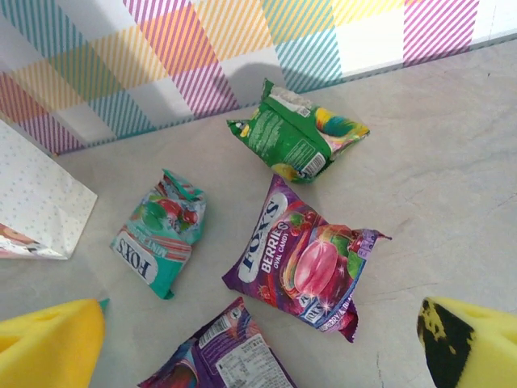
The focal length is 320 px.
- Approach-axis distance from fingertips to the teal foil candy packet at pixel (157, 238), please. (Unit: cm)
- 24.6 cm
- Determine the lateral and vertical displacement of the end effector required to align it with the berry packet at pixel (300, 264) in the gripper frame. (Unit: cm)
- Right by 3.9 cm, down by 10.9 cm
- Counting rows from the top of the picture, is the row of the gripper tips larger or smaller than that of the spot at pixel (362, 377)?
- Smaller
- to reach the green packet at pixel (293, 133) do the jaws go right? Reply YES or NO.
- YES
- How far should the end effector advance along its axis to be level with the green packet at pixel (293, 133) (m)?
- 0.305 m
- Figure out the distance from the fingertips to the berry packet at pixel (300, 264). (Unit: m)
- 0.198 m
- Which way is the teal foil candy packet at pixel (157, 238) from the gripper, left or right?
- Left
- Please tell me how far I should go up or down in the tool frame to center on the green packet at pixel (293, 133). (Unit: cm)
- Down by 2.9 cm
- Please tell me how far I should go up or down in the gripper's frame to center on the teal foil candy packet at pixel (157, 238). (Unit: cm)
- Down by 13.9 cm
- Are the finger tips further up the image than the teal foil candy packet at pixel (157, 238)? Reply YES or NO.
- NO
